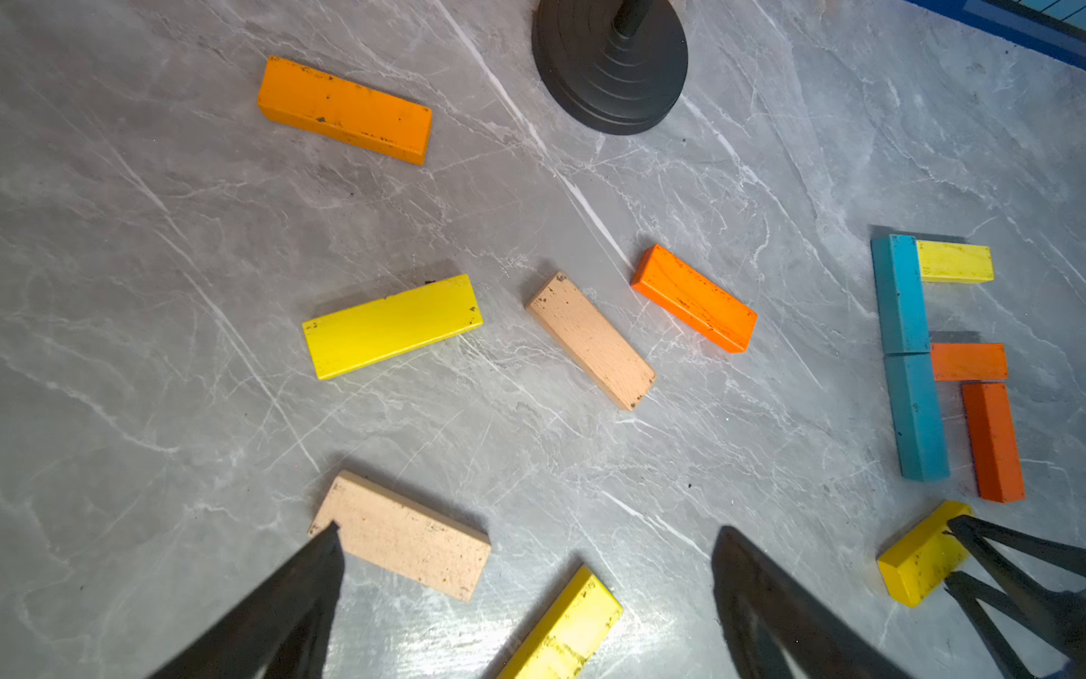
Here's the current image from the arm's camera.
Going straight from the veined grey marble @ (198, 224) to the orange bar @ (665, 279) covers 27 cm.
Of the two, the orange bar @ (665, 279) and the plain tan block @ (393, 533), the farther is the orange bar.
In reality, the orange bar @ (665, 279) is 3 cm wide.
